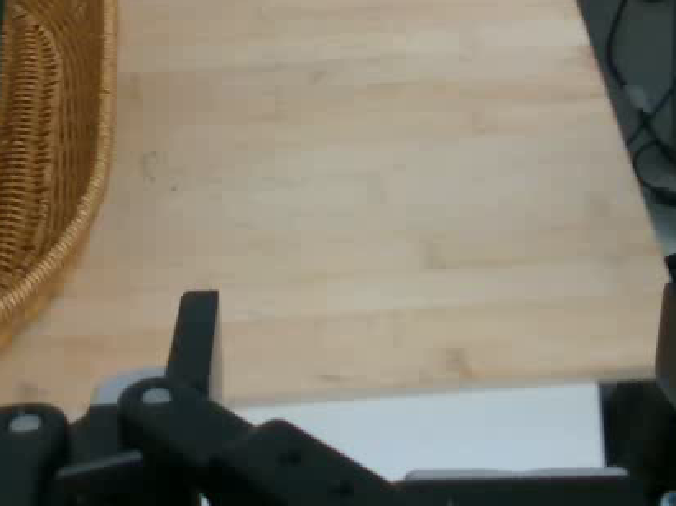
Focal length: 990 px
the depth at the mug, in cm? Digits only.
Not in frame

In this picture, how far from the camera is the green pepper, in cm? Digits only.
No green pepper in view

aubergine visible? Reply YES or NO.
NO

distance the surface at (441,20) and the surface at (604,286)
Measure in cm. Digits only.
22.6

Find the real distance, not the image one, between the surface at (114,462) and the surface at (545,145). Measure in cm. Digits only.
55.1

